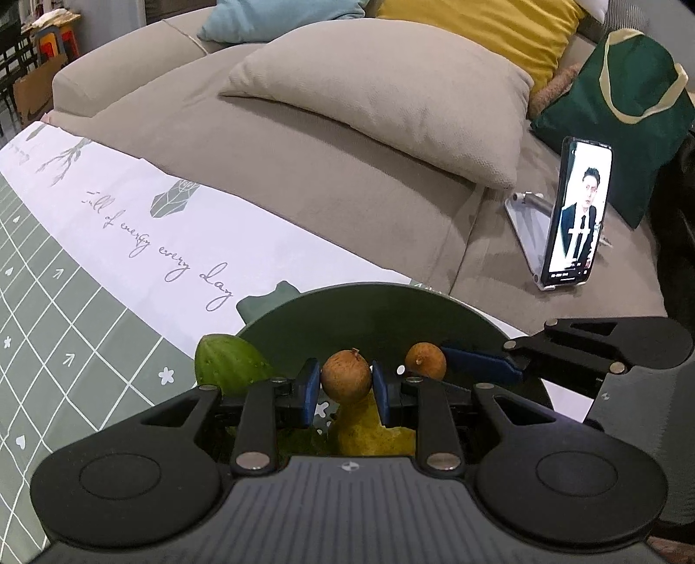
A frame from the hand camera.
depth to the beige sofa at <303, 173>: 338 mm.
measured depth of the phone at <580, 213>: 249 mm.
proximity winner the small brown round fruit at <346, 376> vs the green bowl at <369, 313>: The small brown round fruit.
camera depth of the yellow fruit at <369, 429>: 154 mm.
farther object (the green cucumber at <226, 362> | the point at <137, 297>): The point at <137, 297>.
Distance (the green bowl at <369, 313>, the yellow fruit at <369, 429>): 67 mm.
